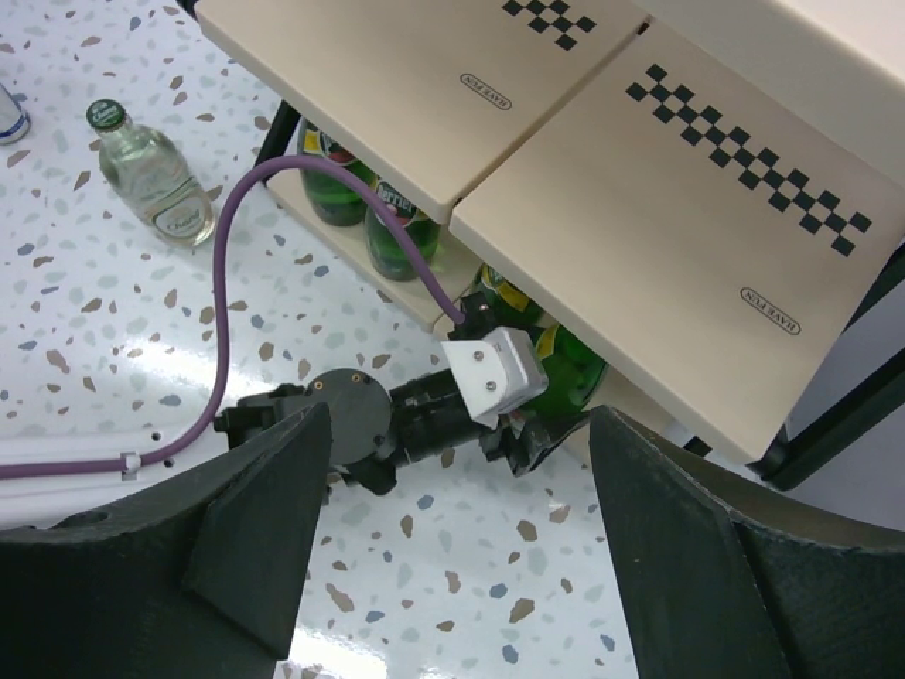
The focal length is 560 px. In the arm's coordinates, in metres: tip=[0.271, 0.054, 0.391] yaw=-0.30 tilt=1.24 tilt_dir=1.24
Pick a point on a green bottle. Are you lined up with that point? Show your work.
Green bottle: pixel (388, 258)
Spot straight below the gripper: (430, 517)
Error right in the picture ≈ -0.045 m
Error up in the picture ≈ 0.220 m
Picture right, in the arm's axes = (cos(yaw), sin(yaw)) = (cos(-0.30), sin(-0.30)) = (0.955, -0.296)
Picture up, in the arm's axes = (-sin(yaw), cos(yaw)) = (0.296, 0.955)
Move = error right * picture right + error up * picture up = -0.045 * (0.955, -0.296) + 0.220 * (0.296, 0.955) = (0.022, 0.223) m
Goal = tip + move = (0.271, 0.054) + (0.022, 0.223) = (0.293, 0.277) m
Length of the move = sqrt(0.022^2 + 0.223^2) = 0.224 m
Lined up (within 0.02 m)? 0.224 >= 0.02, so no
